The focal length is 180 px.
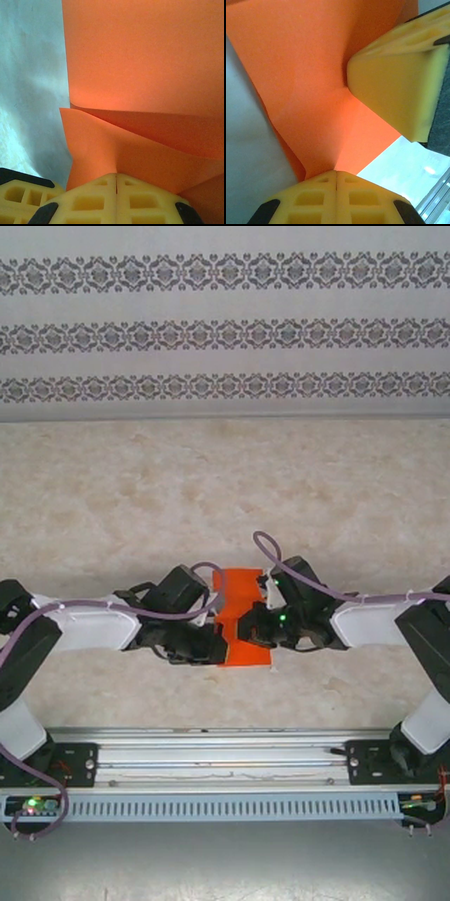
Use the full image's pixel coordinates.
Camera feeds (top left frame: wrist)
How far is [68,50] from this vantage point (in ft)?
0.335

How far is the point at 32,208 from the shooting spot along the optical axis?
10.7 centimetres

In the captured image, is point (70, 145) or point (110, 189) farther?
point (70, 145)

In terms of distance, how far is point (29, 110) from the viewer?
16.1cm

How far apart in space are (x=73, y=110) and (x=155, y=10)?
0.069 m

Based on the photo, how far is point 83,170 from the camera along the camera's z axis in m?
0.113

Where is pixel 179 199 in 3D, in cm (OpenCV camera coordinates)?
(2.4, 3.2, 6.5)

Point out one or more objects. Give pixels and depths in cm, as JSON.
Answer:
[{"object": "paper", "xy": [152, 56], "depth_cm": 6.7}]

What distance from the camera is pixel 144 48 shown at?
6.8 cm

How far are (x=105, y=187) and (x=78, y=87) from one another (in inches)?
2.15

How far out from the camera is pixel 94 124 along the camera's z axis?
0.315ft

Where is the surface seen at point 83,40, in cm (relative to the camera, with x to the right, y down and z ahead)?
(-1.4, -3.6, 9.2)

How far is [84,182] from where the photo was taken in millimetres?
114

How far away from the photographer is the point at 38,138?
15.9cm

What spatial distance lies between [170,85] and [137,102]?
0.017 metres

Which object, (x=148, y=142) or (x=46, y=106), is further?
(x=46, y=106)

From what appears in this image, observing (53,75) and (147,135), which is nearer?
(147,135)

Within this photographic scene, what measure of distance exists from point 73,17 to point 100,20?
0.021 metres
